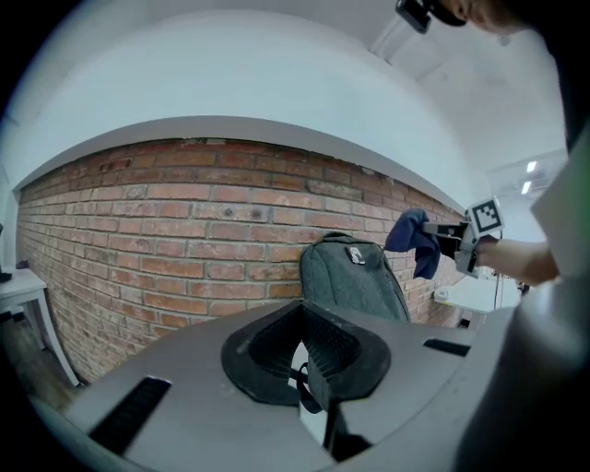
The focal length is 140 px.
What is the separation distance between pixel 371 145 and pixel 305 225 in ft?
1.120

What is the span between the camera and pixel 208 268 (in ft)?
1.180

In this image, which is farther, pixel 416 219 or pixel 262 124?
pixel 262 124

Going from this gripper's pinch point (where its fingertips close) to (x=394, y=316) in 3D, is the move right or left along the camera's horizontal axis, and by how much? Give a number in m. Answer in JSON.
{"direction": "right", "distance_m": 0.200}

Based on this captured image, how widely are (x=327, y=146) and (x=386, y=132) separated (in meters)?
0.258

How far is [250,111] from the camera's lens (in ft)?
0.883

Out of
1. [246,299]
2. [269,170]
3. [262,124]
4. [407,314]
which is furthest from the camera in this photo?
[269,170]

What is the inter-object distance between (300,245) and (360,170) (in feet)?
1.359

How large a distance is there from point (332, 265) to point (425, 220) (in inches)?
10.19

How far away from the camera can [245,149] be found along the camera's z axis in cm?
40.3

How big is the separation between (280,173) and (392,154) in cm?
40.4

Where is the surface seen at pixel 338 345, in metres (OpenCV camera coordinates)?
(0.025, 0.064, 0.066)

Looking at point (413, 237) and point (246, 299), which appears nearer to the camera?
point (413, 237)

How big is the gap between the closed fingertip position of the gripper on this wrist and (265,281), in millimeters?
321

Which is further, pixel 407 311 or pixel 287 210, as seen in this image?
pixel 287 210

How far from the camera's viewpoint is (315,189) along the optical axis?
0.464 meters

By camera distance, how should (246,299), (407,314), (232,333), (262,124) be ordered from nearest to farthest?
(232,333) → (407,314) → (262,124) → (246,299)

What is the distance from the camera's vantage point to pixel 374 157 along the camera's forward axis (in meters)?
0.404

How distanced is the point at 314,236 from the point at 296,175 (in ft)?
0.706

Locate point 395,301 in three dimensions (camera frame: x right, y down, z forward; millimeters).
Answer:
(232, 158, 263)

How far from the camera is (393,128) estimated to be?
1.326 ft

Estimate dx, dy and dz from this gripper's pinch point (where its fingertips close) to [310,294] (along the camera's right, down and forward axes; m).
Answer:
(0.022, 0.075, 0.170)

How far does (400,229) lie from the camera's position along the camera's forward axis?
0.284 meters

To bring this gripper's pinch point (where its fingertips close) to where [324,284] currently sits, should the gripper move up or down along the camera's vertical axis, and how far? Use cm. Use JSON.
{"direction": "down", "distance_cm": 5.5}

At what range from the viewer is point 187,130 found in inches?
11.13

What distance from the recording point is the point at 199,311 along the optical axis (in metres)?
0.340

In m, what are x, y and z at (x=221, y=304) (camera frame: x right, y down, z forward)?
(-0.224, 0.212, 0.361)
